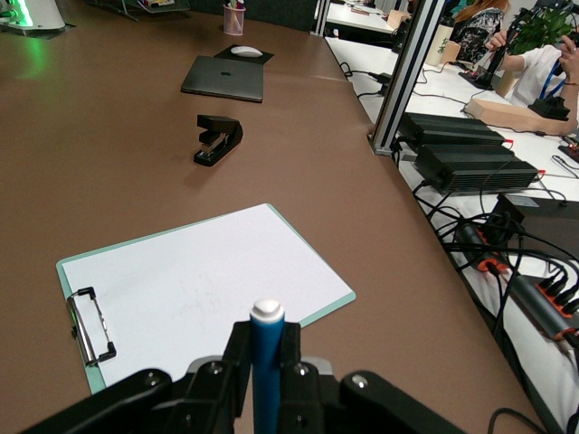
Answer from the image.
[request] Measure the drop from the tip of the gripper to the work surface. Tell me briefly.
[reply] The tips are 0.201 m up.
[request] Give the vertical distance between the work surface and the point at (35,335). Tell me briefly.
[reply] It's 0.000 m up.
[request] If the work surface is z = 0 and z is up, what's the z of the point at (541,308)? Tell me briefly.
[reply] It's 0.017 m up.
